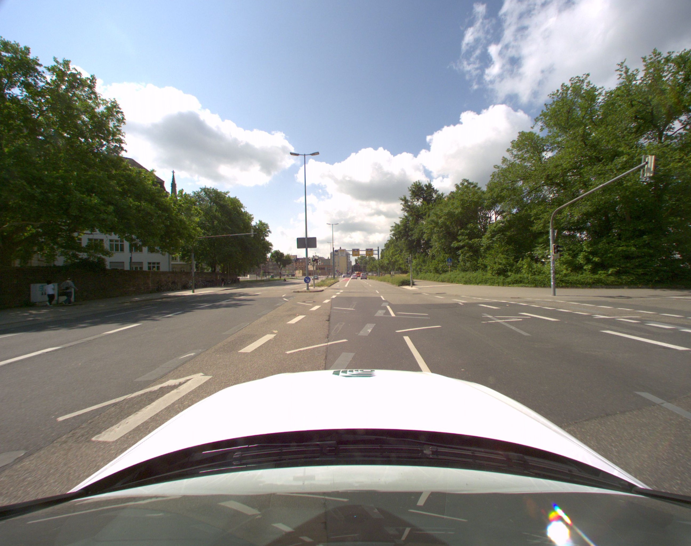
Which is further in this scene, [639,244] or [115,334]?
[639,244]

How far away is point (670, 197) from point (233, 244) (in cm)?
4976

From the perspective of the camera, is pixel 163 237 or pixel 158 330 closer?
pixel 158 330

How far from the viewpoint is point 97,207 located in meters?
14.4

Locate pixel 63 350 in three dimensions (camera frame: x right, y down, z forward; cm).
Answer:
(-638, 174, 574)

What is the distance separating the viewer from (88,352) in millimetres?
5429

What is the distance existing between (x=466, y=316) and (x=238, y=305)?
10.9m

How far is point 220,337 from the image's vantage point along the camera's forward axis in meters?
6.33

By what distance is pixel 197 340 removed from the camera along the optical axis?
6.06 m

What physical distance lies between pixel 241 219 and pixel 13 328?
140ft

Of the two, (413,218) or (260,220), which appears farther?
(260,220)

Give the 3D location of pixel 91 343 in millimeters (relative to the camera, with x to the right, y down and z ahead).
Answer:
(-6422, 1763, 6413)

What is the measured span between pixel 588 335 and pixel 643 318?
3.65 m

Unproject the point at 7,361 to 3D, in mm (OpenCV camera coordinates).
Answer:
(-6813, 1757, 5139)

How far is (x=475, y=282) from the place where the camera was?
2563 centimetres

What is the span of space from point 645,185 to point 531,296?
44.3 feet

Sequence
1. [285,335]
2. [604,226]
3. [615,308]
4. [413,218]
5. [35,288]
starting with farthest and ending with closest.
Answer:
[413,218], [604,226], [35,288], [615,308], [285,335]

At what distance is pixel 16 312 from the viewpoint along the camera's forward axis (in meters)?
13.4

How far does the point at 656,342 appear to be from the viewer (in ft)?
17.3

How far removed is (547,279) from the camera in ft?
67.9

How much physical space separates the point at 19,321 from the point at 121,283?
12861 millimetres

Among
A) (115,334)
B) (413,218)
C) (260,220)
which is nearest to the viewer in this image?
(115,334)

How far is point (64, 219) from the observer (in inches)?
607
